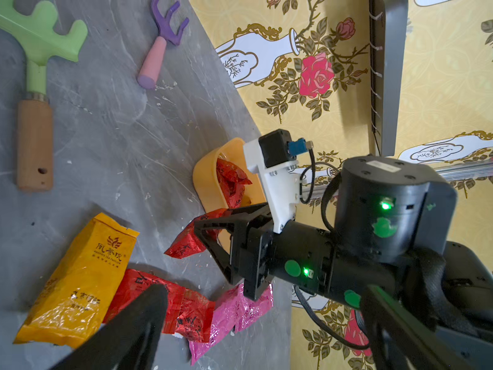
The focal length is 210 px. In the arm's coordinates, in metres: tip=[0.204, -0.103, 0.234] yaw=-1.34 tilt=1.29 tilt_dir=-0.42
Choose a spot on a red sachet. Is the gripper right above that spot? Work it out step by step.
Red sachet: pixel (187, 244)
Where the gripper would land: (29, 285)
Error right in the picture ~ 0.109 m
Error up in the picture ~ 0.041 m
Picture right, in the arm's axes = (cos(yaw), sin(yaw)) = (cos(-1.34), sin(-1.34)) = (0.229, -0.973)
Picture up, in the arm's axes = (-sin(yaw), cos(yaw)) = (0.973, 0.229)
Move = error right * picture right + error up * picture up = 0.109 * (0.229, -0.973) + 0.041 * (0.973, 0.229) = (0.065, -0.097) m
New position = tip + move = (0.204, -0.103) + (0.065, -0.097) = (0.269, -0.200) m
Distance to move = sqrt(0.065**2 + (-0.097)**2) = 0.117 m
Lined up (within 0.02 m)? 0.117 >= 0.02, so no
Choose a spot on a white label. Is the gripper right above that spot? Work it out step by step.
White label: pixel (376, 163)
Where the gripper would land: (29, 285)
Error right in the picture ~ 0.067 m
Error up in the picture ~ 0.081 m
Picture right, in the arm's axes = (cos(yaw), sin(yaw)) = (cos(-1.34), sin(-1.34)) = (0.229, -0.973)
Picture up, in the arm's axes = (-sin(yaw), cos(yaw)) = (0.973, 0.229)
Move = error right * picture right + error up * picture up = 0.067 * (0.229, -0.973) + 0.081 * (0.973, 0.229) = (0.094, -0.047) m
New position = tip + move = (0.204, -0.103) + (0.094, -0.047) = (0.298, -0.150) m
Distance to move = sqrt(0.094**2 + (-0.047)**2) = 0.105 m
Lined up (within 0.02 m)? 0.105 >= 0.02, so no
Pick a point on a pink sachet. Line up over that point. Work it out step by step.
Pink sachet: pixel (237, 311)
Where the gripper would land: (29, 285)
Error right in the picture ~ 0.295 m
Error up in the picture ~ -0.054 m
Picture right, in the arm's axes = (cos(yaw), sin(yaw)) = (cos(-1.34), sin(-1.34)) = (0.229, -0.973)
Picture up, in the arm's axes = (-sin(yaw), cos(yaw)) = (0.973, 0.229)
Move = error right * picture right + error up * picture up = 0.295 * (0.229, -0.973) + (-0.054) * (0.973, 0.229) = (0.015, -0.299) m
New position = tip + move = (0.204, -0.103) + (0.015, -0.299) = (0.219, -0.402) m
Distance to move = sqrt(0.015**2 + (-0.299)**2) = 0.299 m
Lined up to begin with (within 0.02 m)? 0.299 >= 0.02, so no
